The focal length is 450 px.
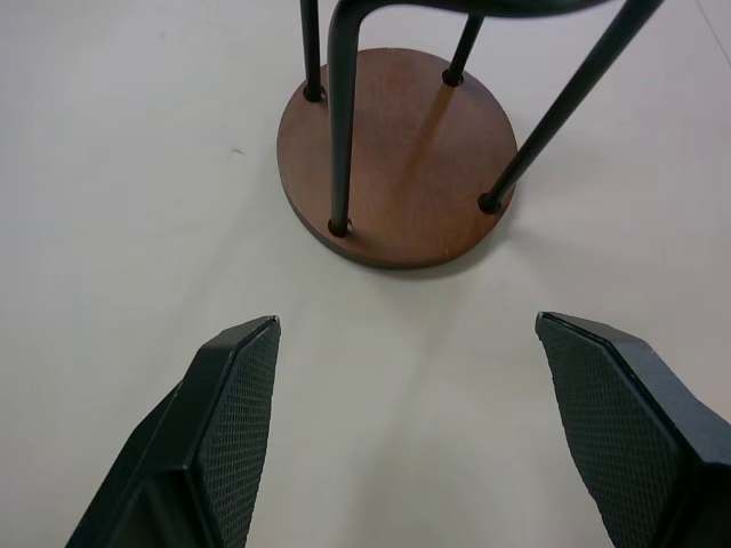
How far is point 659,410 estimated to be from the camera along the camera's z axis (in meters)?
0.064

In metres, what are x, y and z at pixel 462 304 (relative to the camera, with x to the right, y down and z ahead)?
(0.041, 0.012, 0.181)

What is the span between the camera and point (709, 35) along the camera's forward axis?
0.237 metres

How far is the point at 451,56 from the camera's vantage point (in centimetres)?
22.9

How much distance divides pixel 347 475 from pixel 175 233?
113 mm

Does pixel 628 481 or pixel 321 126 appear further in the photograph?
pixel 321 126

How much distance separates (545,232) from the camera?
0.637 feet

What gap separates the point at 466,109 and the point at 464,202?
0.153 ft

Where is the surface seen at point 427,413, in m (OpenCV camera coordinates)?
(0.024, 0.050, 0.161)

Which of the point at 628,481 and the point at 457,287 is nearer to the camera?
the point at 628,481

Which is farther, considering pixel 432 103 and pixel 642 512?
pixel 432 103

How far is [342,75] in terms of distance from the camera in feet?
0.310

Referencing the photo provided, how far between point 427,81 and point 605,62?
0.110 m

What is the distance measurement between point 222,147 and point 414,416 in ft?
0.443

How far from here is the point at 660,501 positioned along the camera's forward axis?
0.205ft

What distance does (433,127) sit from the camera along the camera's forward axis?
0.197 meters

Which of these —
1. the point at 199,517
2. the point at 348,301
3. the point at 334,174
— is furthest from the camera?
the point at 348,301

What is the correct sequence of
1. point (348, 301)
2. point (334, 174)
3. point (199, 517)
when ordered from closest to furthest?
point (199, 517) → point (334, 174) → point (348, 301)

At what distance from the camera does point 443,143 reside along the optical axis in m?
0.195

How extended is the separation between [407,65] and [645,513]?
0.194 m

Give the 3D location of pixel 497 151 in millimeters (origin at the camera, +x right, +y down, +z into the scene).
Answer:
(60, -53, 196)

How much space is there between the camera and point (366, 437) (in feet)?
0.510
